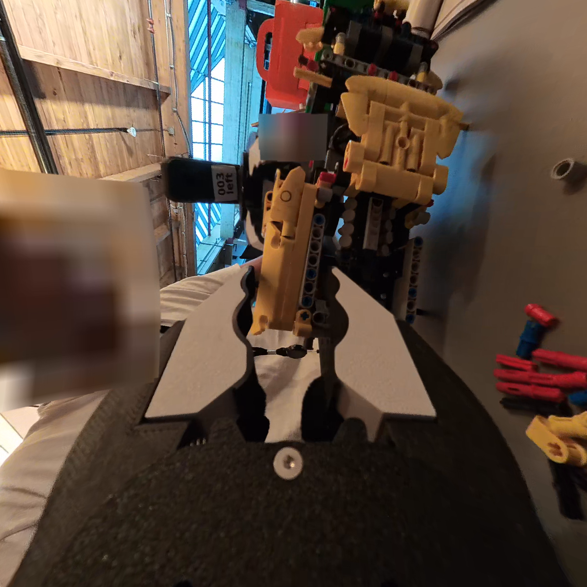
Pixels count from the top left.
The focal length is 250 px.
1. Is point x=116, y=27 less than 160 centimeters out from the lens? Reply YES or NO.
NO
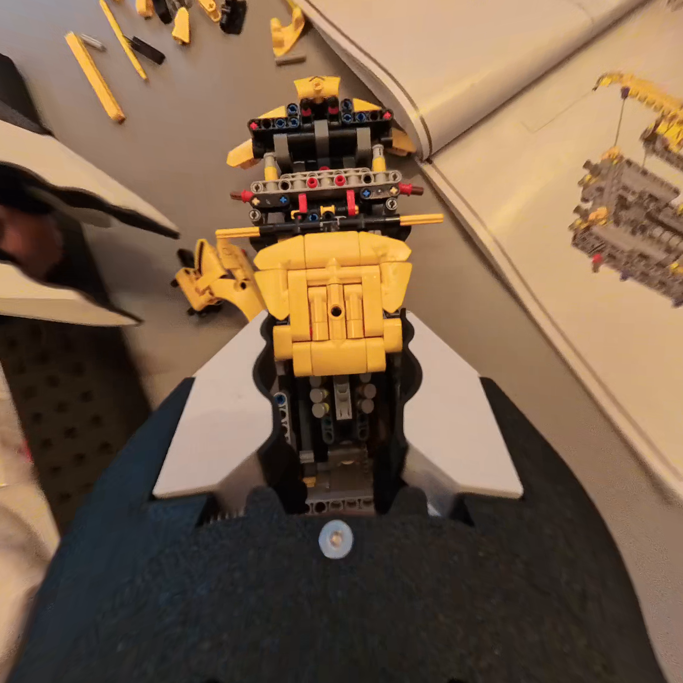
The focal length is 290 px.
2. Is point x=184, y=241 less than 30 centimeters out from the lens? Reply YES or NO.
YES
